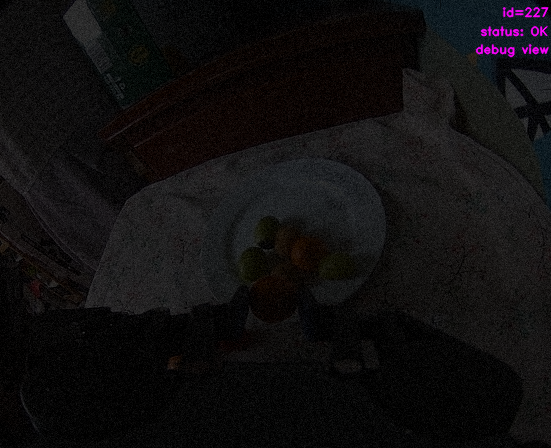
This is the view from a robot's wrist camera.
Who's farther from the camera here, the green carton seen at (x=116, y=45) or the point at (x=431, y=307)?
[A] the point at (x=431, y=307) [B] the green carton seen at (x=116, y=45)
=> [B] the green carton seen at (x=116, y=45)
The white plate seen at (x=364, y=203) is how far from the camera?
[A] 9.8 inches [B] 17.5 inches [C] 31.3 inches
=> [A] 9.8 inches
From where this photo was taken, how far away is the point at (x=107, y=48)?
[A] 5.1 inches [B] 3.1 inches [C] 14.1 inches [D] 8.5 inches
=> [D] 8.5 inches
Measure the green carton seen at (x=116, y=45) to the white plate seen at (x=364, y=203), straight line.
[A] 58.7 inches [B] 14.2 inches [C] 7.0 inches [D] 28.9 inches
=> [B] 14.2 inches
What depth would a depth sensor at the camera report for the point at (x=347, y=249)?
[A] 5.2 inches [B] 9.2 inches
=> [B] 9.2 inches
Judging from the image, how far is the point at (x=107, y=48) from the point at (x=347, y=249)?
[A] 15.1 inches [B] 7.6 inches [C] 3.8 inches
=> [A] 15.1 inches
